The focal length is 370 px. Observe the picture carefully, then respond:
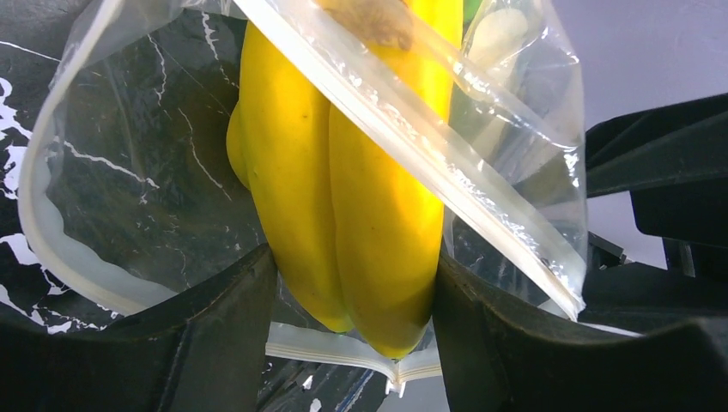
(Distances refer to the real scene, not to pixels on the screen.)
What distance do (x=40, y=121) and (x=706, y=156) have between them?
9.09 inches

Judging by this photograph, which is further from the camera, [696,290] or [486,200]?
[696,290]

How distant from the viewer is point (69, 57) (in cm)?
13.2

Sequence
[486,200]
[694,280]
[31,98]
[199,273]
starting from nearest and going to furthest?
[486,200] → [31,98] → [694,280] → [199,273]

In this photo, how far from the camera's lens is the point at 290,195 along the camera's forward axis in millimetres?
113

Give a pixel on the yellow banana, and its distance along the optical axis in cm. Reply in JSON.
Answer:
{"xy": [343, 172], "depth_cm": 10.5}

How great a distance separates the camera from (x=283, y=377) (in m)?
0.268

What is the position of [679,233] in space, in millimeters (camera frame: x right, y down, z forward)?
(147, 11, 167)

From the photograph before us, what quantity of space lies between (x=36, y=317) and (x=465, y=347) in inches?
6.50

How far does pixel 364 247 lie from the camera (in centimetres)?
11.1

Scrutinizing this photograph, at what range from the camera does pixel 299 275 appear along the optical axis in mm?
127

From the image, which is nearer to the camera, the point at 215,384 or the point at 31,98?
the point at 215,384

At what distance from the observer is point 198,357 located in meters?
0.075

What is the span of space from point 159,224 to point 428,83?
0.143 m

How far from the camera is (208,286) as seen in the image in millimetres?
98

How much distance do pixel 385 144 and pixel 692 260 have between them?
0.579ft

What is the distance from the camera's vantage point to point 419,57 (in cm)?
9.4

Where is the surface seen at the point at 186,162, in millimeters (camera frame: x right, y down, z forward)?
(-82, -23, 178)
